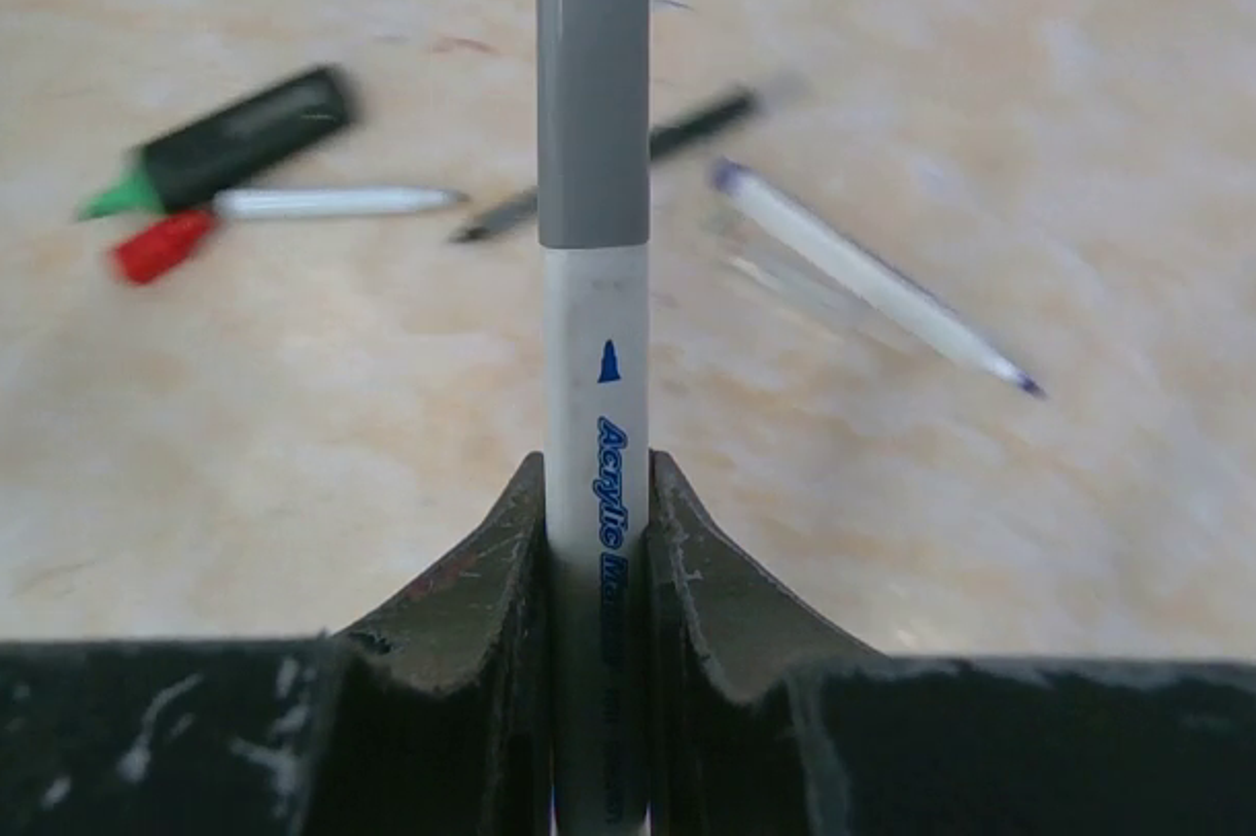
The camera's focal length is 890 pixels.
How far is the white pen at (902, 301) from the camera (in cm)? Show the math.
Actual span ≈ 11.9 cm
Edge pixels: (713, 171), (1041, 396)
Span in the image = sqrt((1041 - 713)^2 + (396 - 171)^2) = 398 px
Depth = focal length * actual span / span in the image = 890 * 11.9 / 398 = 26.6 cm
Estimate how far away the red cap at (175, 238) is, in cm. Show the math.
Actual span ≈ 3.6 cm
Edge pixels: (117, 273), (213, 216)
Span in the image = sqrt((213 - 117)^2 + (273 - 216)^2) = 112 px
Depth = focal length * actual span / span in the image = 890 * 3.6 / 112 = 28.6 cm
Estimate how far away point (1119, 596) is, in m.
0.244
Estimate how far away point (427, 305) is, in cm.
28.9
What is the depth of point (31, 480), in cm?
29.8
